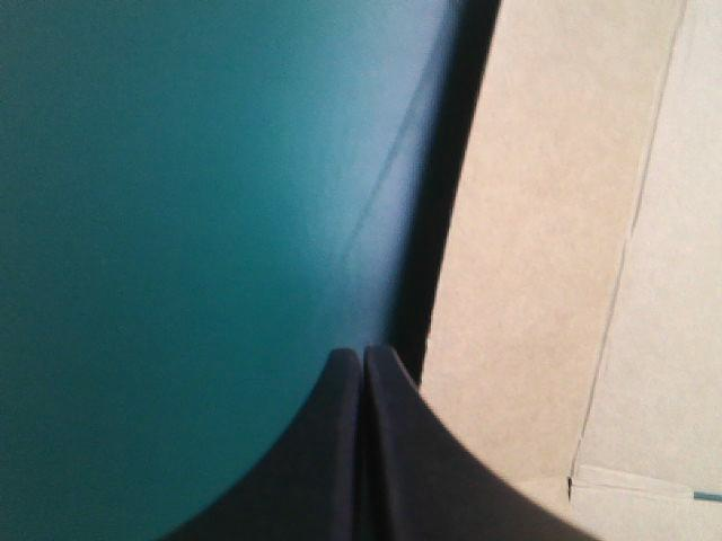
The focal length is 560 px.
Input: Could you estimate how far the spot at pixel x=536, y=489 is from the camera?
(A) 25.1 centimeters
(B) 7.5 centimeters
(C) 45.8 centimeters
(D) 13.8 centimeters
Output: A
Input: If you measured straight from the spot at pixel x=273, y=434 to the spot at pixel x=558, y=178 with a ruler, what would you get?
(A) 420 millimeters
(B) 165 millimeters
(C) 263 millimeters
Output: B
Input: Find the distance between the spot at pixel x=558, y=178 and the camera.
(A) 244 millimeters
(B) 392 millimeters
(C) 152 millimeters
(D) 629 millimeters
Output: A
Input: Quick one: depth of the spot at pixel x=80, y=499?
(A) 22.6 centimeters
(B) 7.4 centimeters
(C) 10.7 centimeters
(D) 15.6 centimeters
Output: A
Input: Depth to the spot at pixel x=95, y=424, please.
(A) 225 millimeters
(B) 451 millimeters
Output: A
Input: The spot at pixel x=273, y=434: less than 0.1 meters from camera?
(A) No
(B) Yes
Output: A
